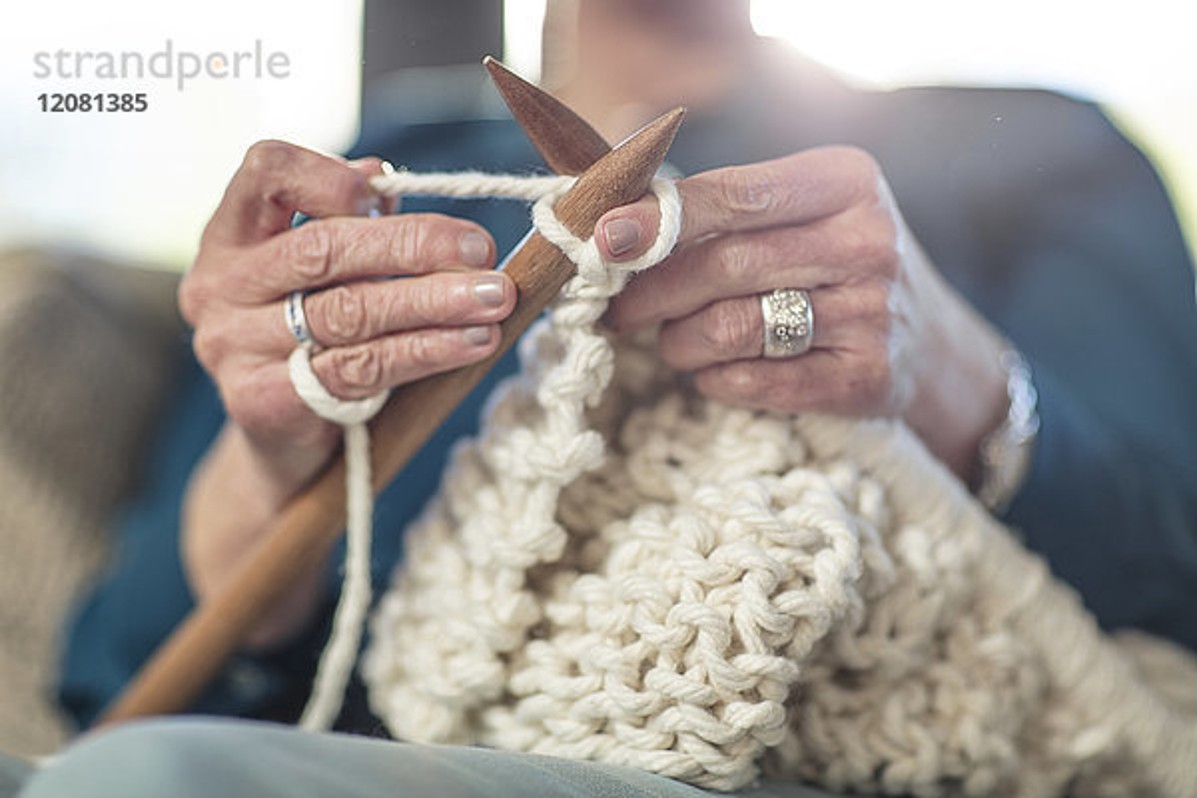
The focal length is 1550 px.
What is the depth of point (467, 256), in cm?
42.5
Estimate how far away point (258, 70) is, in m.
0.44
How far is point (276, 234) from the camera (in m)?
0.44
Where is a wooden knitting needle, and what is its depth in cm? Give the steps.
Location: (405, 407)
Edge pixels: (130, 719), (669, 114)
Size in the image = √((669 − 130)² + (719 − 114)²) = 810 px
Actual size ≈ 24.0 cm
Depth = focal length × actual size / size in the image = 1550 × 24.0 / 810 = 45.9 cm
